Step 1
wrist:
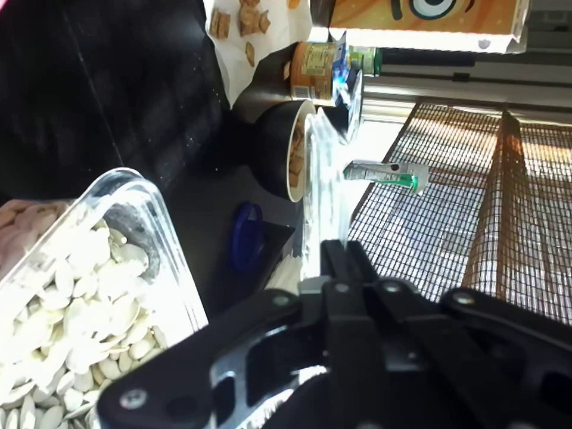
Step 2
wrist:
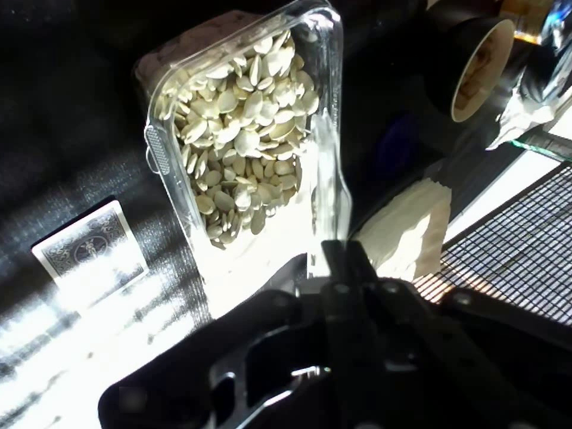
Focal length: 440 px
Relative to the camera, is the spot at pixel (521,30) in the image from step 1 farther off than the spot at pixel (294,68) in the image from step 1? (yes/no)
yes
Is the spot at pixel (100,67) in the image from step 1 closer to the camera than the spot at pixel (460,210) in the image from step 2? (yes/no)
yes
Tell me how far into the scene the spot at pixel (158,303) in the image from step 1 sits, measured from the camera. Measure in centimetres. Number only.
28.3
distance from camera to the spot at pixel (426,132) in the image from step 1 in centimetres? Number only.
258.2
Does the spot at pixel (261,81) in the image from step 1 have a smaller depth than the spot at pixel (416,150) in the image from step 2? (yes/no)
yes
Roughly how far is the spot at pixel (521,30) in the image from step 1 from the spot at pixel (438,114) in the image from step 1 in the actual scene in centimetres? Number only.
208.8
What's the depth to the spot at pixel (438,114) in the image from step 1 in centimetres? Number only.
270.1
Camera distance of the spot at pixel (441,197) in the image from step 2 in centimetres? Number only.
64.7
